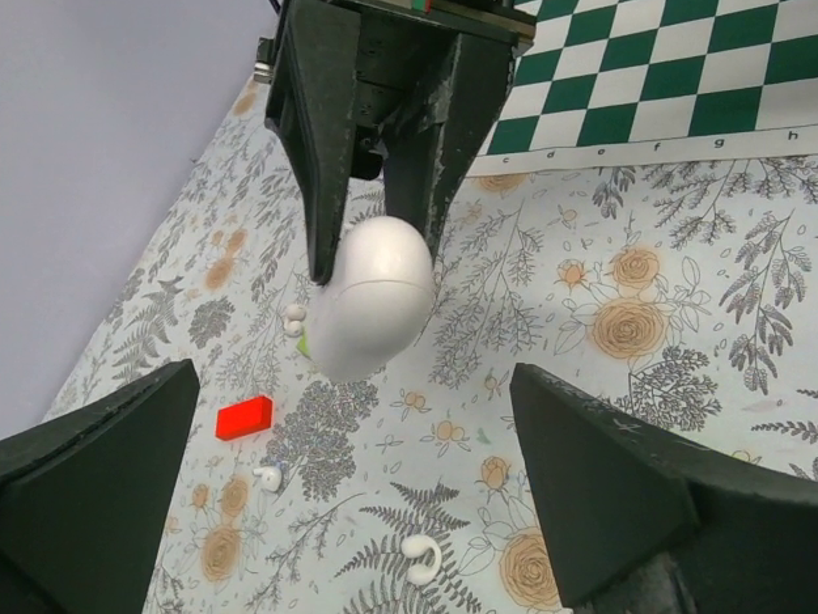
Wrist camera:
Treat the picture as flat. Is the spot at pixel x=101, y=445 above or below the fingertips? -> The spot at pixel x=101, y=445 appears below the fingertips in the picture.
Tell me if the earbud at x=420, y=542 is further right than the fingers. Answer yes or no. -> Yes.
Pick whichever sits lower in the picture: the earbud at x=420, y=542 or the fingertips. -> The earbud at x=420, y=542 is lower in the picture.
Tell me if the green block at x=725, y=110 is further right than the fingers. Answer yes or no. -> Yes.
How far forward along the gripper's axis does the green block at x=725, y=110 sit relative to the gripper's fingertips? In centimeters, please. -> That'd be 25.1 cm.
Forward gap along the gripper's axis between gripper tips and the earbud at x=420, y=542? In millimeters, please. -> 24 mm along the approach axis.
